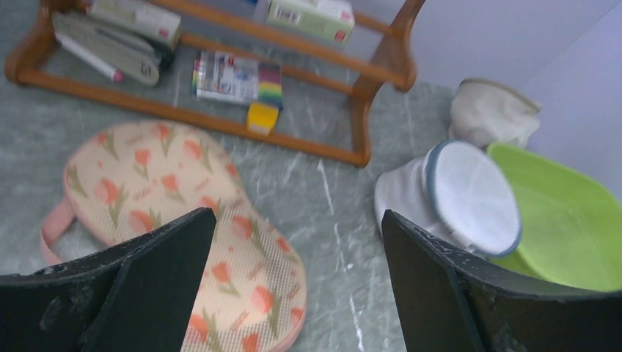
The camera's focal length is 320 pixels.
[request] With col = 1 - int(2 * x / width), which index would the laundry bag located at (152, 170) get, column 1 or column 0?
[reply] column 1
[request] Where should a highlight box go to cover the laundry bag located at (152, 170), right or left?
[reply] left
